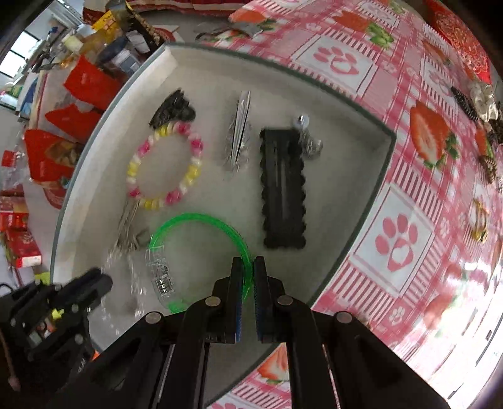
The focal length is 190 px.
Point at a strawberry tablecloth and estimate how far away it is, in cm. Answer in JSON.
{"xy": [408, 188], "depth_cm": 11.7}
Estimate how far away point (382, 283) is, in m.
0.118
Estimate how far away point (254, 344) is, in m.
0.121
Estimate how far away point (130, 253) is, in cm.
14.0
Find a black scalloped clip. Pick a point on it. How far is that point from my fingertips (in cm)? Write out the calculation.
Where the fingertips would meet: pixel (248, 267), depth: about 12.9 cm
Black scalloped clip: pixel (283, 188), depth: about 12.2 cm
Ahead = object depth - fingertip depth = 12.2 - 12.9 = -0.7 cm
Right of the fingertips: about 2.2 cm
Down from the fingertips: about -5.3 cm
Distance = sqrt(ahead^2 + right^2 + down^2) = sqrt((-0.7)^2 + 2.2^2 + (-5.3)^2) = 5.8 cm
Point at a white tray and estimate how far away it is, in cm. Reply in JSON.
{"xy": [104, 176], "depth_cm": 14.9}
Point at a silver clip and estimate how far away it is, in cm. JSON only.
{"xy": [240, 126], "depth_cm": 12.6}
